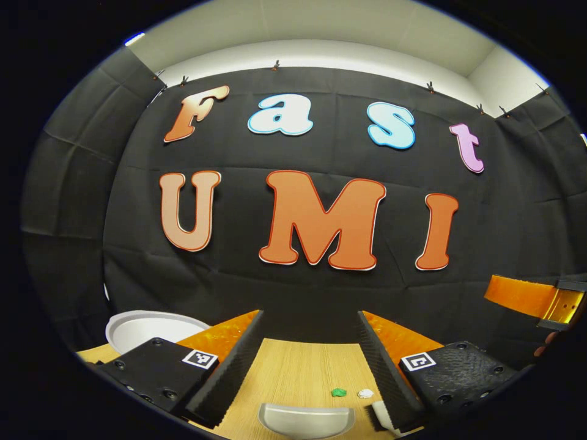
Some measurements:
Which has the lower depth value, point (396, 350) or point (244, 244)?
Point (396, 350).

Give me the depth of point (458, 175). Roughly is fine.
477 mm.

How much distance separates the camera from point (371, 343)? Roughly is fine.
85 mm.

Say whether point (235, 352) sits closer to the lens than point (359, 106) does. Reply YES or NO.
YES.

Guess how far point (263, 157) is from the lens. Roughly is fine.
547 mm.

